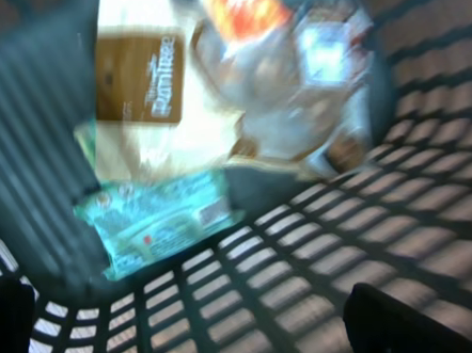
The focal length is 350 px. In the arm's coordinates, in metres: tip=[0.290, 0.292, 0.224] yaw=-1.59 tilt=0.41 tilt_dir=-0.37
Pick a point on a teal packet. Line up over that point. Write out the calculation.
Teal packet: at (151, 220)
Where the gripper would land: (152, 200)
Error right in the picture ≈ -0.001 m
Error up in the picture ≈ -0.016 m
Picture right, in the arm's axes = (cos(yaw), sin(yaw)) = (cos(-1.59), sin(-1.59)) = (-0.019, -1.000)
Picture up, in the arm's axes = (-sin(yaw), cos(yaw)) = (1.000, -0.019)
Move = error right * picture right + error up * picture up = -0.001 * (-0.019, -1.000) + (-0.016) * (1.000, -0.019) = (-0.016, 0.001) m
New position = tip + move = (0.290, 0.292) + (-0.016, 0.001) = (0.274, 0.293) m
Distance to move = sqrt((-0.016)^2 + 0.001^2) = 0.016 m
Lined up to begin with (within 0.02 m)? 0.016 < 0.02, so yes
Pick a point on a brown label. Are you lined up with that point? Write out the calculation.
Brown label: at (139, 60)
Where the gripper would land: (152, 200)
Error right in the picture ≈ -0.010 m
Error up in the picture ≈ 0.104 m
Picture right, in the arm's axes = (cos(yaw), sin(yaw)) = (cos(-1.59), sin(-1.59)) = (-0.019, -1.000)
Picture up, in the arm's axes = (-sin(yaw), cos(yaw)) = (1.000, -0.019)
Move = error right * picture right + error up * picture up = -0.010 * (-0.019, -1.000) + 0.104 * (1.000, -0.019) = (0.104, 0.008) m
New position = tip + move = (0.290, 0.292) + (0.104, 0.008) = (0.394, 0.300) m
Distance to move = sqrt(0.104^2 + 0.008^2) = 0.104 m
Lined up (within 0.02 m)? 0.104 >= 0.02, so no
